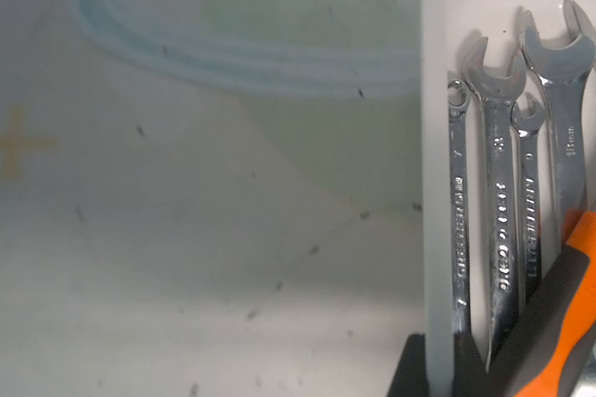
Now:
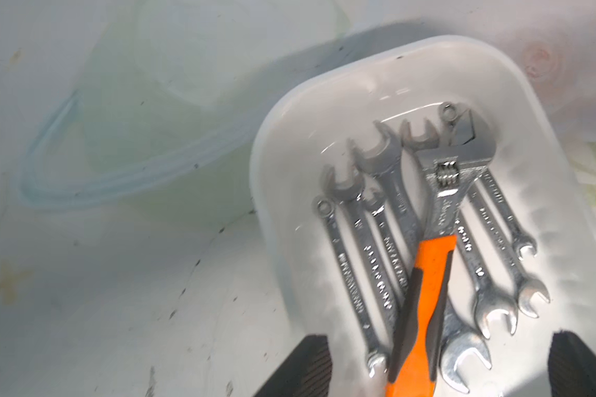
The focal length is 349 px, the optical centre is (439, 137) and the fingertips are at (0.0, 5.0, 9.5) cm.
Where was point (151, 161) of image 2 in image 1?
[295, 51]
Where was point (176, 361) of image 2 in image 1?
[234, 391]
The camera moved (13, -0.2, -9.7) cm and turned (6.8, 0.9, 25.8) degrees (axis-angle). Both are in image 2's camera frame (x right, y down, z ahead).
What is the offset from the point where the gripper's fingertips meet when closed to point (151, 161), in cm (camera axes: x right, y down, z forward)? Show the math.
Same point in image 1: (295, 51)
Lens distortion: small
Corrected for the turn = (295, 51) rotated by (-6.8, -0.9, -25.8) degrees = (276, 164)
Disparity in x = 276 - 151 = 125 px
Pixels from centre = 276 - 439 = -163 px
Depth = (focal length * move right - pixels from centre * move ahead) / disparity = (349 * 13 - (-163) * (-9.7)) / 125 = (4537 - 1581.1) / 125 = 2955.9 / 125 = 23.6 cm
Right of the camera = (x - centre x) * depth / focal length = (151 - 439) * 23.6 / 349 = -19.5 cm
Down from the camera = (y - centre y) * depth / focal length = (161 - 137) * 23.6 / 349 = 1.6 cm
From the fingertips = (right, down, depth) - fingertips = (-19.5, 1.6, 23.6) - (0.0, 5.0, 9.5) = (-19.5, -3.4, 14.1) cm
Would the fingertips close on that exact spot? no
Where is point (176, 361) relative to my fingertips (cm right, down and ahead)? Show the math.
Same point in image 1: (234, 391)
Lens distortion: small
Corrected for the turn = (234, 391) rotated by (-6.8, -0.9, -25.8) degrees = (360, 539)
Disparity in x = 360 - 176 = 184 px
Pixels from centre = 360 - 439 = -79 px
Depth = (focal length * move right - pixels from centre * move ahead) / disparity = (349 * 13 - (-79) * (-9.7)) / 184 = (4537 - 766.3) / 184 = 3770.7 / 184 = 20.5 cm
Right of the camera: about -15.5 cm
Down from the camera: about 12.3 cm
From the fingertips = (right, down, depth) - fingertips = (-15.5, 12.3, 20.5) - (0.0, 5.0, 9.5) = (-15.5, 7.3, 11.0) cm
Would the fingertips close on that exact spot? no
